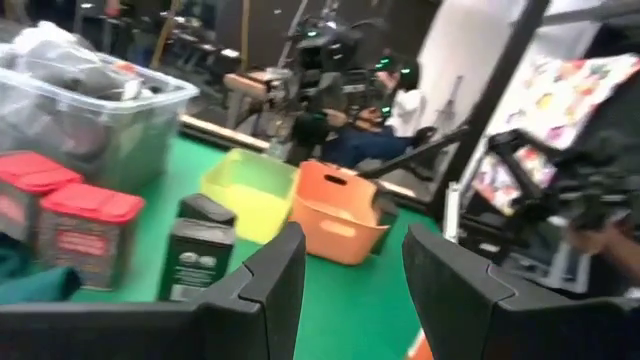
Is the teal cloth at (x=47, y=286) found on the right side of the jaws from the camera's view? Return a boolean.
False

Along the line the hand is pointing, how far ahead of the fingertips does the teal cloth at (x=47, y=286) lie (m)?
0.071

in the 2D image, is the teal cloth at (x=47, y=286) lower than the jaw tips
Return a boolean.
True

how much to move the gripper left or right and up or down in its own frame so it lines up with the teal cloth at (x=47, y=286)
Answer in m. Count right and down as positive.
(-0.185, 0.075)

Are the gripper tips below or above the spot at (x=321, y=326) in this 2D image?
Above

